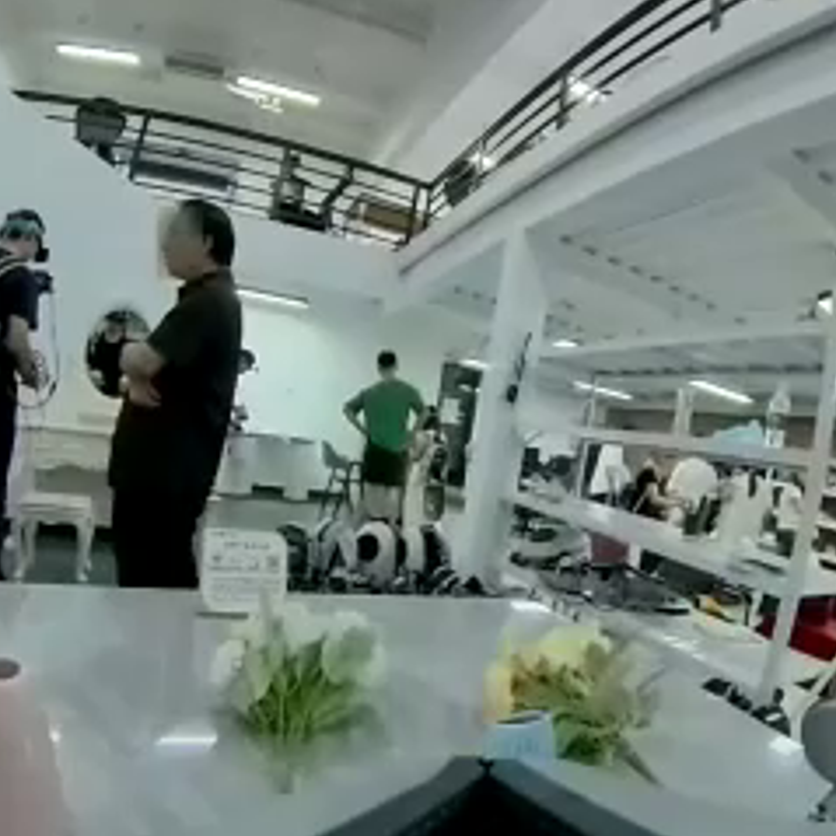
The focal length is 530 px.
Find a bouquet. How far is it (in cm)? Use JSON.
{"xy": [578, 680], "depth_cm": 50.1}
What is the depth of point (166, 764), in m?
0.356
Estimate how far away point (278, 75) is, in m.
4.576
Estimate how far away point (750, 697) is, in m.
1.546
